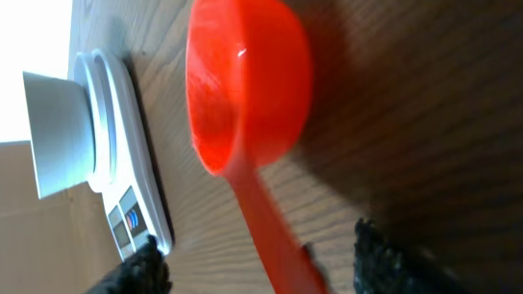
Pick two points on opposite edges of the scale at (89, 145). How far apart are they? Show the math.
True size ~ 9.1 cm
Opposite edges: (35, 176), (147, 147)
Size in the image = sqrt((147 - 35)**2 + (176 - 147)**2) = 116 px
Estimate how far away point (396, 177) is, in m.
0.09
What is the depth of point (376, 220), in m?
0.10
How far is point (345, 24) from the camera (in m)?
0.10
